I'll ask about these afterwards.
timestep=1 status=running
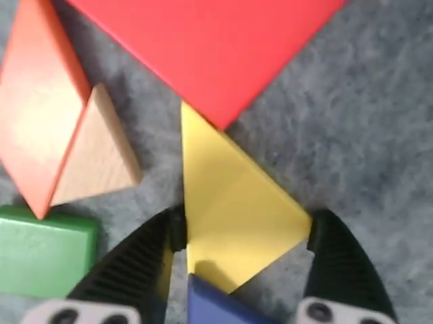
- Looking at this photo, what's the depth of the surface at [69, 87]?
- about 9.0 centimetres
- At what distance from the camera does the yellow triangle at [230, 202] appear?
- about 10.8 centimetres
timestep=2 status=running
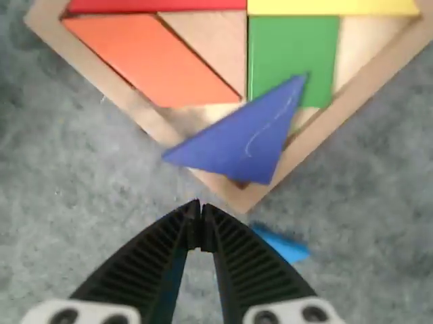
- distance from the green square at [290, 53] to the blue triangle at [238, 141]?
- about 4.1 centimetres
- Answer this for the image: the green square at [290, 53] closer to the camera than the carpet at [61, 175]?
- yes
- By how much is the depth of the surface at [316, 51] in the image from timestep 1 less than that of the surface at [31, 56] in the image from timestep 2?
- 3.7 centimetres
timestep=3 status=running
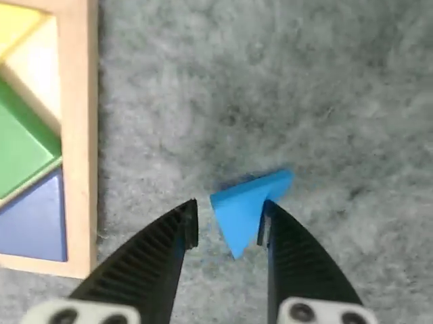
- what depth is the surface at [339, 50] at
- about 9.9 centimetres
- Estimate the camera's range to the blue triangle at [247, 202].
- about 11.6 centimetres
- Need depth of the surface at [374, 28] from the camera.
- about 9.6 centimetres
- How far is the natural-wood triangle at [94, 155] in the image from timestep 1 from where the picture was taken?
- about 9.9 centimetres
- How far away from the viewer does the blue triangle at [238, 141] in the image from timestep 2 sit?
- about 13.1 centimetres
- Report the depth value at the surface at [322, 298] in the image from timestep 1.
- about 7.7 centimetres
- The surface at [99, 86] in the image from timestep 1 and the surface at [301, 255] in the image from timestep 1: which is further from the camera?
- the surface at [301, 255] in the image from timestep 1
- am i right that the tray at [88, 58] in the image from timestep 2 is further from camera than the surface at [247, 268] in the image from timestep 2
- yes
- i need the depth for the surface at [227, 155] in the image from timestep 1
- about 10.0 centimetres
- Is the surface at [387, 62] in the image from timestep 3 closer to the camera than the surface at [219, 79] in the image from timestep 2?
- yes
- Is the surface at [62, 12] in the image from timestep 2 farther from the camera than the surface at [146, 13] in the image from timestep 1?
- yes
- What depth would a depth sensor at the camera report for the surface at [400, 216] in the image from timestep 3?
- about 12.7 centimetres
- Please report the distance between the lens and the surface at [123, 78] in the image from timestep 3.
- about 10.7 centimetres
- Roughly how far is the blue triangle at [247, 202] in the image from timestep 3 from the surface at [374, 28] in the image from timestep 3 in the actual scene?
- about 7.1 centimetres
